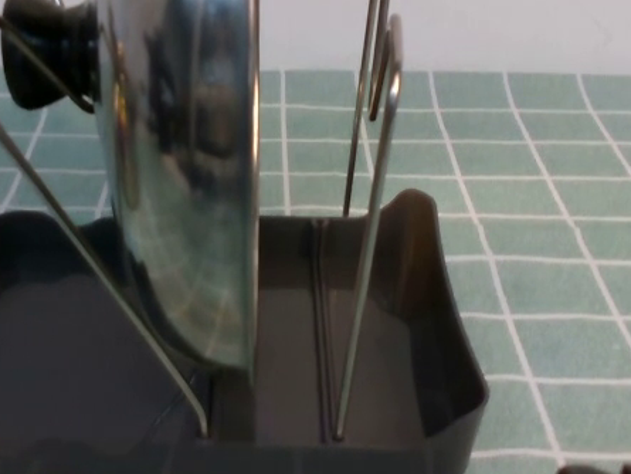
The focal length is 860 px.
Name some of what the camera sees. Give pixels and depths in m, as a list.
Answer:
- lid [182, 151]: 0.222 m
- rack [176, 456]: 0.310 m

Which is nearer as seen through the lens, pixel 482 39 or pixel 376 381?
pixel 376 381

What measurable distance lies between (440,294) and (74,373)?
0.548ft

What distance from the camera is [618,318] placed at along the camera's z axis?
42.0 cm

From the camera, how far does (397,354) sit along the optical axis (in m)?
0.387

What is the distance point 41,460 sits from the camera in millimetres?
306

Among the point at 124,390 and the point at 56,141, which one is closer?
the point at 124,390

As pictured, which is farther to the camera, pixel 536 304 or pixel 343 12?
pixel 343 12

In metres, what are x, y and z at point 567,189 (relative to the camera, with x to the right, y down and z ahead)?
(0.145, -0.027, 0.509)

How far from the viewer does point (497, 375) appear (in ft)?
1.251

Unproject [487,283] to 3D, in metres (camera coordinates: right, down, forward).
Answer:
(0.085, 0.023, 0.433)

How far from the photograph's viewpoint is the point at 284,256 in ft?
1.409

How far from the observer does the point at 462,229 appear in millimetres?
470

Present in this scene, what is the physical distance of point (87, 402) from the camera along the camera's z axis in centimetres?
34.5

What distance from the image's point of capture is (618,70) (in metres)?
0.629

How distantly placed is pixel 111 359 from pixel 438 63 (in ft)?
1.146

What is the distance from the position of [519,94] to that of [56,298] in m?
0.351
